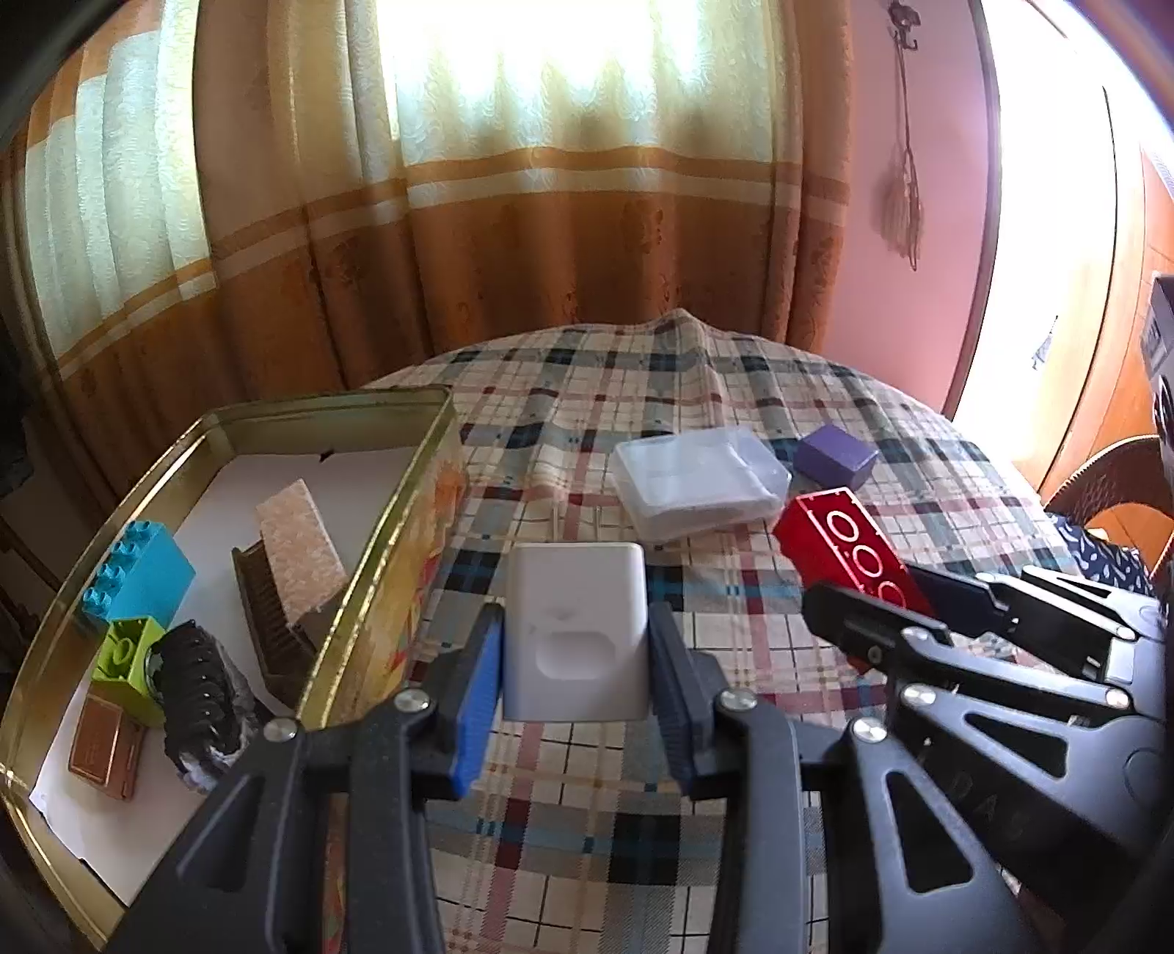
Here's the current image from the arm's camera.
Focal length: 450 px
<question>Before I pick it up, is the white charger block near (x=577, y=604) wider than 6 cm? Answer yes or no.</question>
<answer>No</answer>
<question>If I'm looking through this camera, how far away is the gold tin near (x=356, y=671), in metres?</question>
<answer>0.116</answer>
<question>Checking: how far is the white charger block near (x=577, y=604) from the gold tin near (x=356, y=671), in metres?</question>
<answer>0.070</answer>
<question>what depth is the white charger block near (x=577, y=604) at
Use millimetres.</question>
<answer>110</answer>
